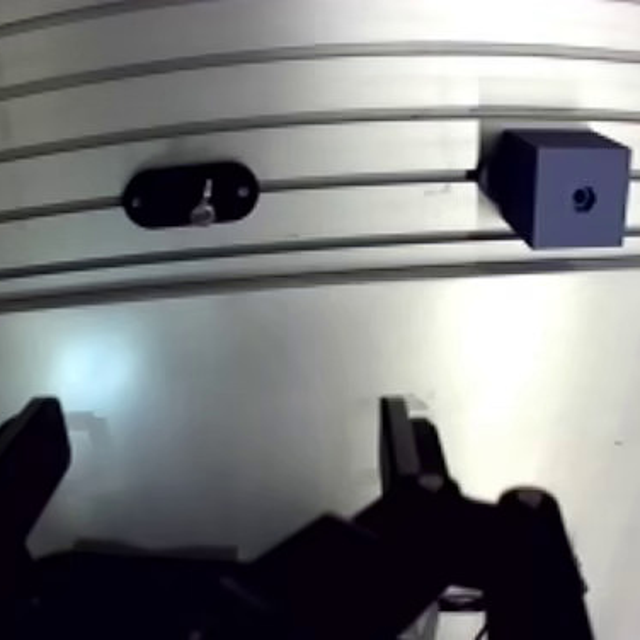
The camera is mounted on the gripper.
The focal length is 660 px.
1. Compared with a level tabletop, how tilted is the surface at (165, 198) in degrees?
about 5°
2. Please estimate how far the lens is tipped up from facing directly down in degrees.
about 24°
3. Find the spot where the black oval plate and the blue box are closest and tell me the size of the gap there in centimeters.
about 16.9 centimetres
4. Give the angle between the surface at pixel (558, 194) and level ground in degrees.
about 2°
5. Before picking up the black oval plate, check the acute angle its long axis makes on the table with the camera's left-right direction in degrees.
about 3°
